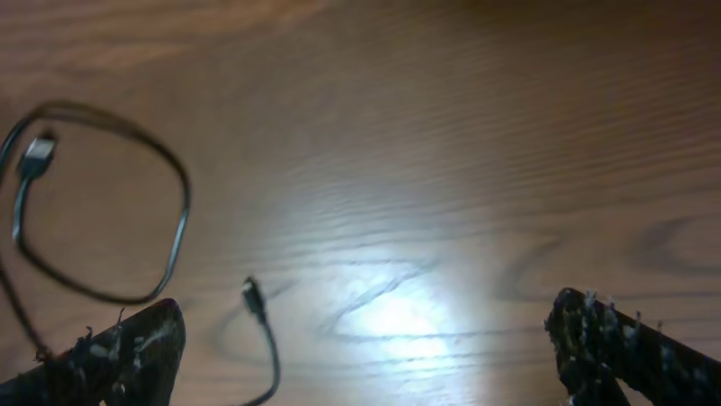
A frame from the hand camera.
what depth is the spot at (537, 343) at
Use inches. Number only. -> 10.7
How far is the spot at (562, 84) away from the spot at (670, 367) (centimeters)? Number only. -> 20.9
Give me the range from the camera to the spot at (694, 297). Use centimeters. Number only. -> 25.1
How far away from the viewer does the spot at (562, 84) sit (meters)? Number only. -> 0.226
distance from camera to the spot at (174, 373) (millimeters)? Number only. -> 91
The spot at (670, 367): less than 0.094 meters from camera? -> Yep
